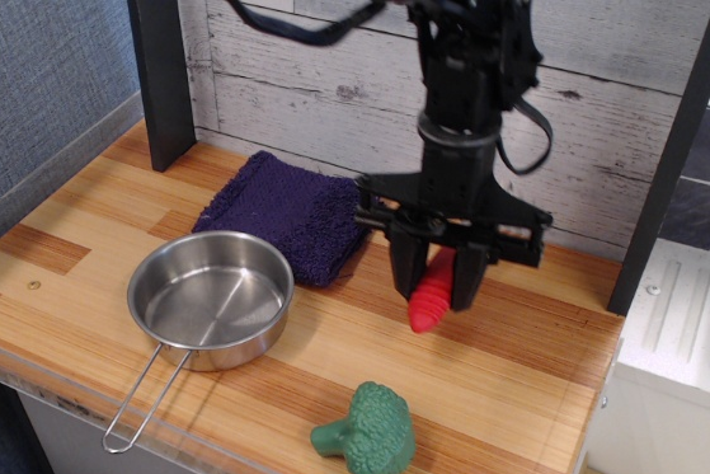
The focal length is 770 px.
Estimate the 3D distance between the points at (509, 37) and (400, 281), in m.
0.154
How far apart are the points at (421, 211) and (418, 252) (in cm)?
2.3
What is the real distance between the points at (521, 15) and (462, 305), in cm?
16.1
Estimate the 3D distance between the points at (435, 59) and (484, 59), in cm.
2.2
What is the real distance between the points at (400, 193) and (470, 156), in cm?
4.9
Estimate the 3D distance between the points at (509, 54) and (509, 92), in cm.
2.2
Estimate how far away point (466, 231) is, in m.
0.407
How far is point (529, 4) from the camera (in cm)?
32.0
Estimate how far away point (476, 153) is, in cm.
36.3
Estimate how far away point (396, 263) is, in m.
0.425
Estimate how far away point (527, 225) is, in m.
0.382
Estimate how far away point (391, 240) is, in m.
0.415
